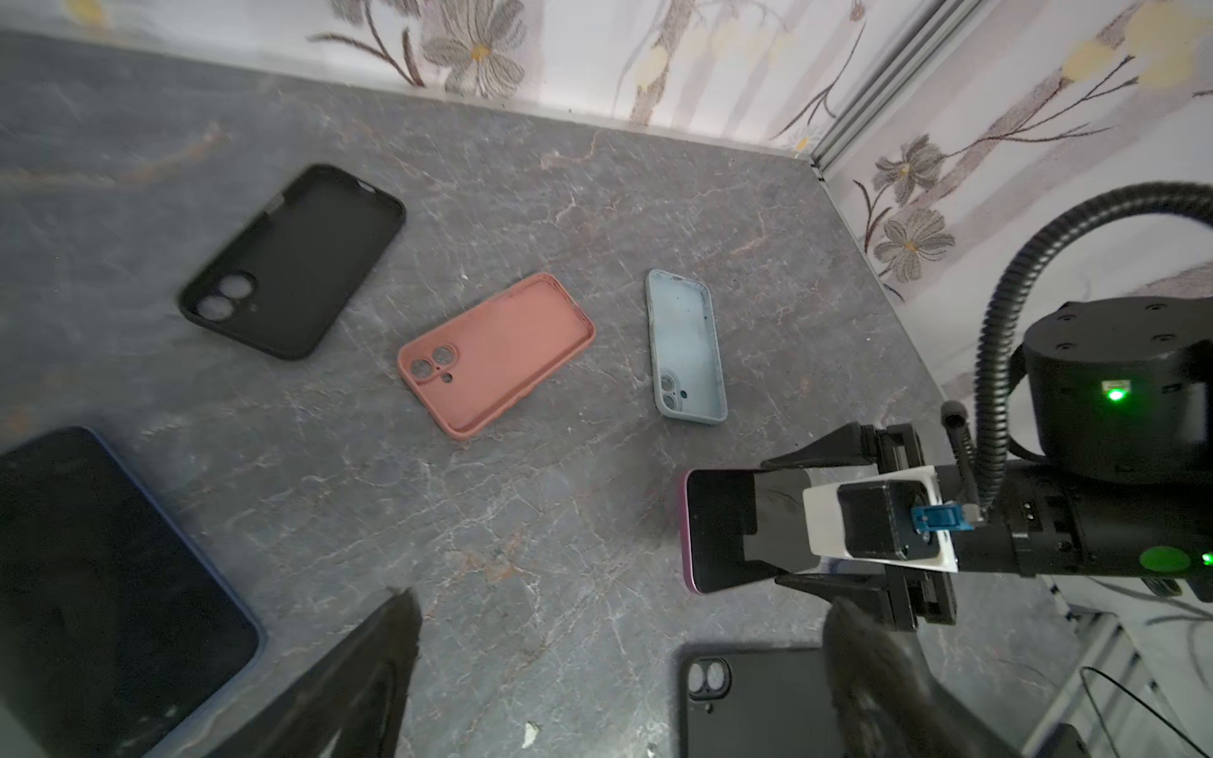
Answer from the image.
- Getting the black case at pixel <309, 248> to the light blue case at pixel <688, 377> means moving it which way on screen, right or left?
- Right
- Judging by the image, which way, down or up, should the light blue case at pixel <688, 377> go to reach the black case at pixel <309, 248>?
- Up
